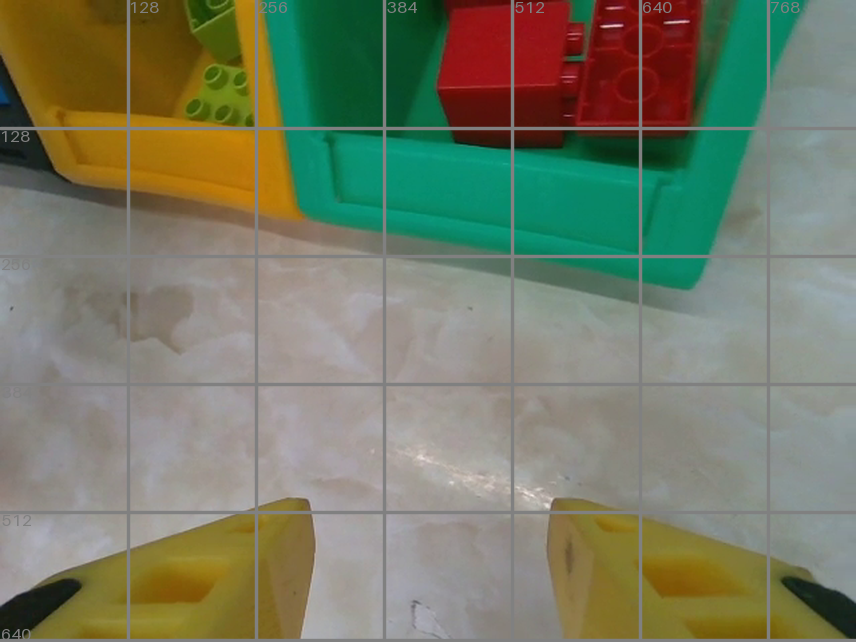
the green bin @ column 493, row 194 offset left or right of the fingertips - right: 1.8 centimetres
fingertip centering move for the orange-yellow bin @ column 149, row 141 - left: 10.0 centimetres, then up: 5.1 centimetres
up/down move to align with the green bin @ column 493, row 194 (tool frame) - up: 4.3 centimetres
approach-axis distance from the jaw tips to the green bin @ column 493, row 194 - 7.6 centimetres
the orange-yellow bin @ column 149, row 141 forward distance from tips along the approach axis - 12.9 centimetres
